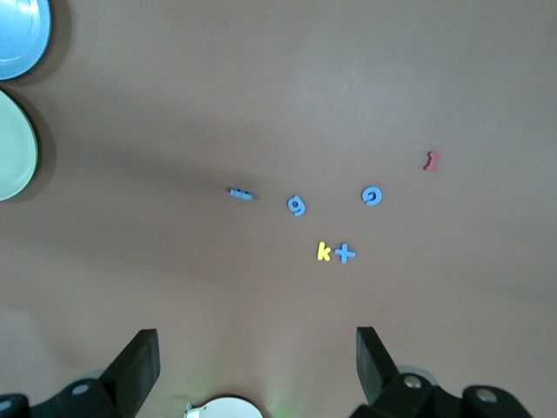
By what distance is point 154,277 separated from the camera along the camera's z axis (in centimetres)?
62.2

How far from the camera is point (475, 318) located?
0.644 m

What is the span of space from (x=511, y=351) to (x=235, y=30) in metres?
0.781

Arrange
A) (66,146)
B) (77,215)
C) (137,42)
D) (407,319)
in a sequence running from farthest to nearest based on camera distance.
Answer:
(407,319), (77,215), (66,146), (137,42)

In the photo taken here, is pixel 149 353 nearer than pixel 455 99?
Yes

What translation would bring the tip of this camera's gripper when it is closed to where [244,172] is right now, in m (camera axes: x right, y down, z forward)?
(-0.050, -0.122, 0.399)

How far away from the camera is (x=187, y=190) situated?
1.876 feet

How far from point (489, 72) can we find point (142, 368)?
60.2cm

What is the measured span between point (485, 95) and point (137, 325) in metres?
0.735

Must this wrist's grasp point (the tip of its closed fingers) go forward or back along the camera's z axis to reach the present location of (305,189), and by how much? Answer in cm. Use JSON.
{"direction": "forward", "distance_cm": 40.7}

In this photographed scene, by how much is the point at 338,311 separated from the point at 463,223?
27.6cm

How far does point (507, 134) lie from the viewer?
0.541 metres

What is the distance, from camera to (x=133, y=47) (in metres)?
0.505

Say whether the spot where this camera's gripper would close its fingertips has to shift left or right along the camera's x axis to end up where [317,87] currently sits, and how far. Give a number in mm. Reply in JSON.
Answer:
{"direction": "right", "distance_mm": 68}

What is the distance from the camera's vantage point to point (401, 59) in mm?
509

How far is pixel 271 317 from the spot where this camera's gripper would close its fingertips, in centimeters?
50.4

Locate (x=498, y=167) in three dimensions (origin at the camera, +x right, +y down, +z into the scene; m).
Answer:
(0.364, -0.071, 0.557)

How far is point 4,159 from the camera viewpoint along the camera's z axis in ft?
1.804

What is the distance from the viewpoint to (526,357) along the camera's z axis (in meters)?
0.670

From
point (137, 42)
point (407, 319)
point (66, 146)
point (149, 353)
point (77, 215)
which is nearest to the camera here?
point (149, 353)

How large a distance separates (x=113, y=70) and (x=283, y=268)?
0.428 meters

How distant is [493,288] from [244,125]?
54.3 centimetres

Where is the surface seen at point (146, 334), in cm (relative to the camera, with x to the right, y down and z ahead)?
(-5.6, 5.2, 14.1)

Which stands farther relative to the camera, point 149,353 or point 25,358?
point 25,358

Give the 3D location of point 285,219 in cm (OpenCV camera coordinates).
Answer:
(1.0, 1.5, 58.7)

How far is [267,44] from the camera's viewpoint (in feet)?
1.651
